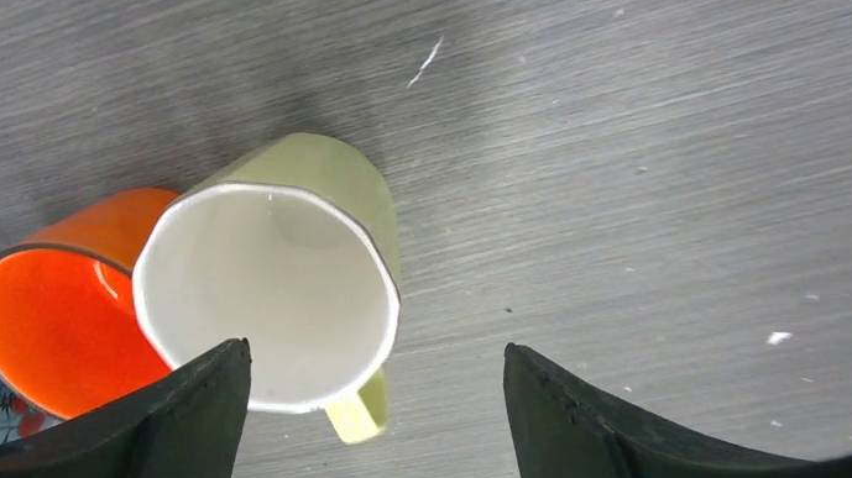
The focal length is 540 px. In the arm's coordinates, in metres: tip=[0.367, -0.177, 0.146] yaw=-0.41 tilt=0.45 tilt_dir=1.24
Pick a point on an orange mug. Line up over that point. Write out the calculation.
Orange mug: pixel (66, 348)
Spot straight below the gripper: (378, 317)
Error right in the picture ≈ -0.147 m
Error up in the picture ≈ -0.050 m
Picture right, in the arm's axes = (cos(yaw), sin(yaw)) = (cos(-0.41), sin(-0.41)) = (0.917, -0.399)
Picture up, in the arm's axes = (-sin(yaw), cos(yaw)) = (0.399, 0.917)
Move = error right × picture right + error up × picture up = -0.147 × (0.917, -0.399) + (-0.050) × (0.399, 0.917) = (-0.155, 0.013) m
Goal = tip + move = (0.367, -0.177) + (-0.155, 0.013) = (0.212, -0.164) m
Length of the move = √((-0.155)² + 0.013²) = 0.156 m
Lined up to begin with (within 0.02 m)? 0.156 ≥ 0.02, so no
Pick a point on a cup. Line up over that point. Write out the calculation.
Cup: pixel (266, 268)
Spot straight below the gripper: (378, 317)
Error right in the picture ≈ -0.053 m
Error up in the picture ≈ -0.013 m (measured parallel to the ground, though from here the point appears above the landing spot)
Picture right, in the arm's axes = (cos(yaw), sin(yaw)) = (cos(-0.41), sin(-0.41)) = (0.917, -0.399)
Picture up, in the arm's axes = (-sin(yaw), cos(yaw)) = (0.399, 0.917)
Move = error right × picture right + error up × picture up = -0.053 × (0.917, -0.399) + (-0.013) × (0.399, 0.917) = (-0.054, 0.009) m
Goal = tip + move = (0.367, -0.177) + (-0.054, 0.009) = (0.313, -0.168) m
Length of the move = √((-0.054)² + 0.009²) = 0.055 m
Lined up to begin with (within 0.02 m)? 0.055 ≥ 0.02, so no
